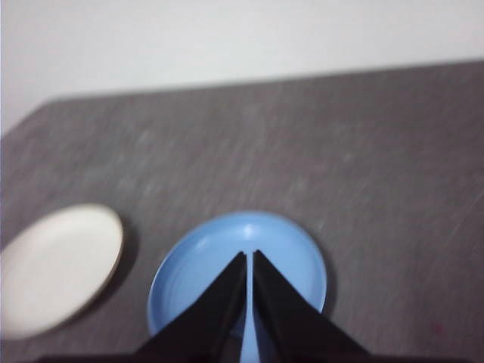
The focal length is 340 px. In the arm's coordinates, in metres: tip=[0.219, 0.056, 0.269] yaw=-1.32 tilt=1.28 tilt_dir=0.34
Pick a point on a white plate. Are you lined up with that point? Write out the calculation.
White plate: at (57, 268)
Spot straight below the gripper: below the image
Gap right in the image ≈ -0.329 m
Gap up in the image ≈ 0.213 m
Image right, in the arm's axes = (cos(yaw), sin(yaw)) = (cos(-1.32), sin(-1.32)) = (0.248, -0.969)
Image up, in the arm's axes = (-sin(yaw), cos(yaw)) = (0.969, 0.248)
Move = gap right · image right + gap up · image up = -0.329 · (0.248, -0.969) + 0.213 · (0.969, 0.248) = (0.125, 0.372) m
Goal = tip + move = (0.219, 0.056) + (0.125, 0.372) = (0.344, 0.428) m
Length of the move = √(0.125² + 0.372²) = 0.392 m
Lined up (within 0.02 m)? 0.392 ≥ 0.02, so no
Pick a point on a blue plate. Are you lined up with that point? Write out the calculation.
Blue plate: at (215, 261)
Spot straight below the gripper: below the image
Gap right in the image ≈ -0.106 m
Gap up in the image ≈ 0.194 m
Image right, in the arm's axes = (cos(yaw), sin(yaw)) = (cos(-1.32), sin(-1.32)) = (0.248, -0.969)
Image up, in the arm's axes = (-sin(yaw), cos(yaw)) = (0.969, 0.248)
Move = gap right · image right + gap up · image up = -0.106 · (0.248, -0.969) + 0.194 · (0.969, 0.248) = (0.162, 0.151) m
Goal = tip + move = (0.219, 0.056) + (0.162, 0.151) = (0.381, 0.207) m
Length of the move = √(0.162² + 0.151²) = 0.221 m
Lined up (within 0.02 m)? 0.221 ≥ 0.02, so no
